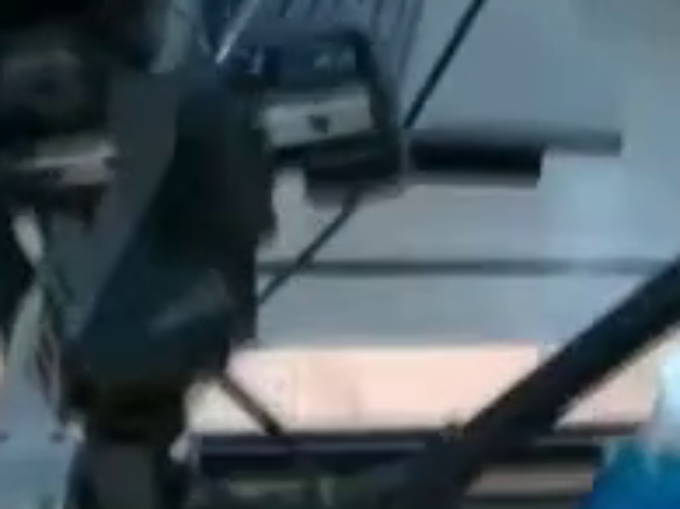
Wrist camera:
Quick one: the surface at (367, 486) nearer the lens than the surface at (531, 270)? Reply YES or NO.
YES
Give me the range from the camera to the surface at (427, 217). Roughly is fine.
Close to 266 centimetres.
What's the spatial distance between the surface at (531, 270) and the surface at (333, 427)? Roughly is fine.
Roughly 187 centimetres in a straight line.
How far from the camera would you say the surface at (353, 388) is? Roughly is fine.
It's roughly 68 centimetres from the lens.
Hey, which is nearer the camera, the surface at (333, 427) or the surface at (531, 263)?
The surface at (333, 427) is in front.
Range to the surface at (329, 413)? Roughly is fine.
66 centimetres, roughly.
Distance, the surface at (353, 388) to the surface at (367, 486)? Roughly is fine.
Straight line: 12 centimetres.
